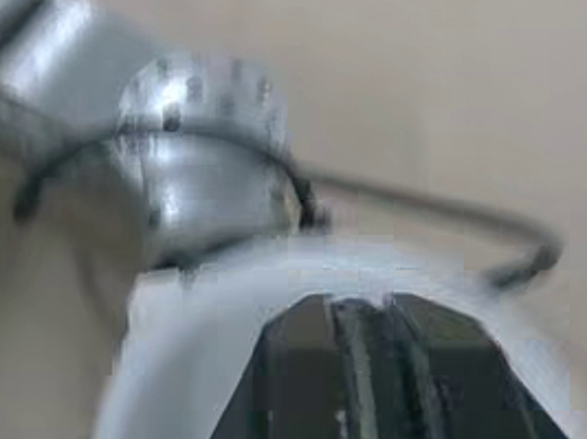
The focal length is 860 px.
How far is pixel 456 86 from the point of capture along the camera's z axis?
0.374m

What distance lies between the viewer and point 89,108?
27.3 centimetres

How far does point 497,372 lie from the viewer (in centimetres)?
7.3

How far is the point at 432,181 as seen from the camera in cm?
34.0

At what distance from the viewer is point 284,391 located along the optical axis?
70 mm

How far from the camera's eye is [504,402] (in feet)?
0.229

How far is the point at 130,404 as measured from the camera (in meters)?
0.113

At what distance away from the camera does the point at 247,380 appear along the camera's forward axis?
0.243 ft

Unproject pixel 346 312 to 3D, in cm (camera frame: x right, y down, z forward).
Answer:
(0.5, 0.9, 8.1)

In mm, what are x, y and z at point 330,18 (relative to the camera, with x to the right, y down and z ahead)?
(17, -91, 395)

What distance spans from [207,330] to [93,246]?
206mm

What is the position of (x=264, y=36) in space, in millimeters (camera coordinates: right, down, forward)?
(-13, -81, 385)

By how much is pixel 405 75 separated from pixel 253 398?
12.58 inches

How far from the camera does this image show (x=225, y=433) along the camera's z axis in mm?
70

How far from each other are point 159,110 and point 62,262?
78mm
